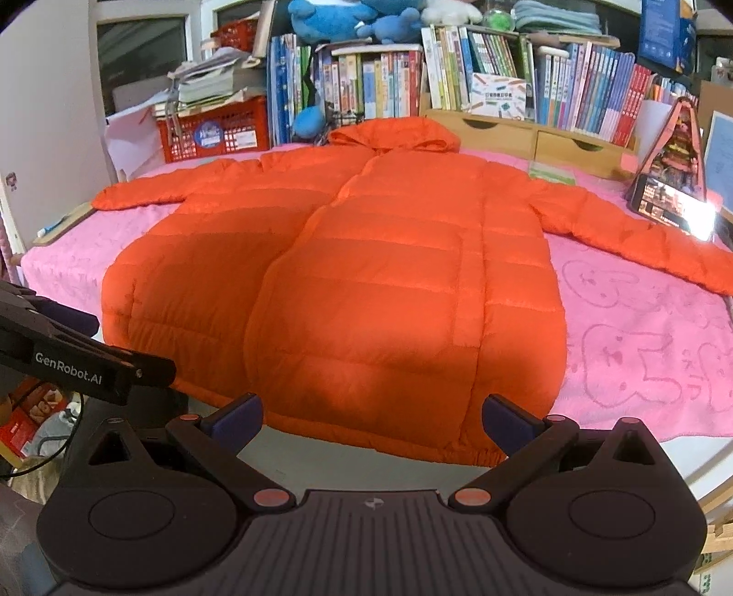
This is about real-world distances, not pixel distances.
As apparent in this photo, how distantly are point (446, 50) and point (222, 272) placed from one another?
2.287 feet

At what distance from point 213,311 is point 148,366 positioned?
0.304ft

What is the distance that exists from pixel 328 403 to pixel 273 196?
0.264 m

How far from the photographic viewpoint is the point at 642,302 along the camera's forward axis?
0.252 meters

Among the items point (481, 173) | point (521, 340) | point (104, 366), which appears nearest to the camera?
point (104, 366)

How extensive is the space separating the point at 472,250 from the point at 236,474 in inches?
9.79

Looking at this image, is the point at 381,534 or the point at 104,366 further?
the point at 104,366

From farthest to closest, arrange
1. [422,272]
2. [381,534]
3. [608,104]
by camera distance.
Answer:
[608,104] > [422,272] > [381,534]

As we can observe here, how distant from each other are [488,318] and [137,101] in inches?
40.57

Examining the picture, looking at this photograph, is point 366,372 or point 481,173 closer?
point 366,372

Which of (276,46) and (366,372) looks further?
(276,46)

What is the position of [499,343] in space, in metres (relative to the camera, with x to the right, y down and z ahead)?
(0.078, 0.018, 0.203)

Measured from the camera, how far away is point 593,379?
0.201 meters

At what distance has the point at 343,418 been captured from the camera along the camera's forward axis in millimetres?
221

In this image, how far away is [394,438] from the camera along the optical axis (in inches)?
8.56

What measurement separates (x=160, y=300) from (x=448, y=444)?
0.834ft

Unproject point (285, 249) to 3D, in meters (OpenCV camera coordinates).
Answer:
(-0.074, -0.054, 0.278)

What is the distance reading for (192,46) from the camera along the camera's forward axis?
2.413ft

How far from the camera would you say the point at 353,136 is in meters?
0.569

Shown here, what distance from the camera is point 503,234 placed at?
0.297 metres

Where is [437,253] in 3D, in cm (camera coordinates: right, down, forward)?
(5.0, -4.7, 26.1)

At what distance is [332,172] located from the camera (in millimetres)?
443

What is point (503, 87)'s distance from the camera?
55.2 cm
